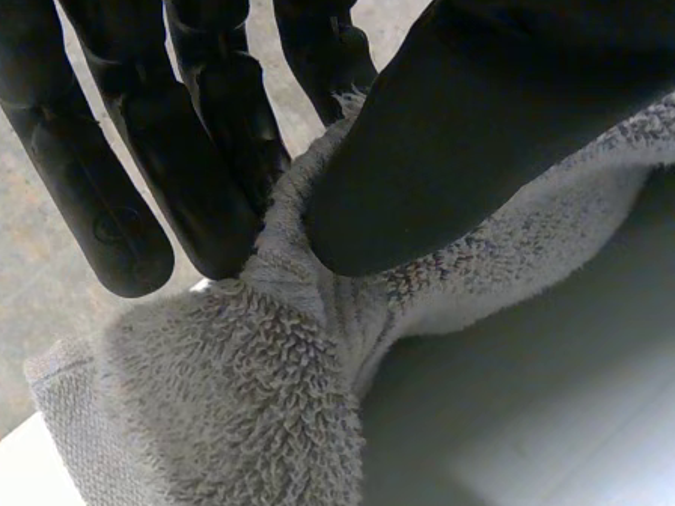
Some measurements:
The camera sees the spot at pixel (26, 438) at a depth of 59 cm.
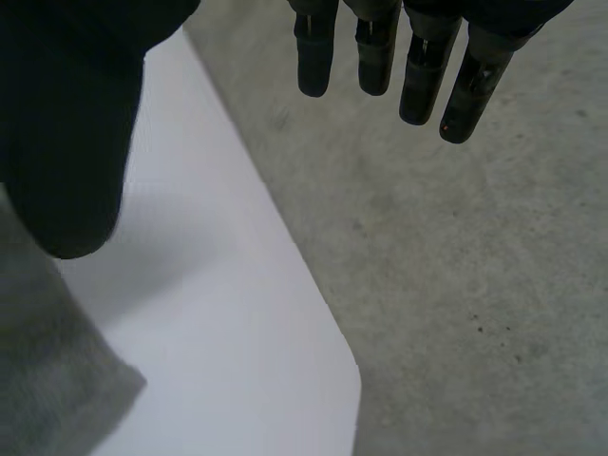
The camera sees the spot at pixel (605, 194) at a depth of 50 cm.
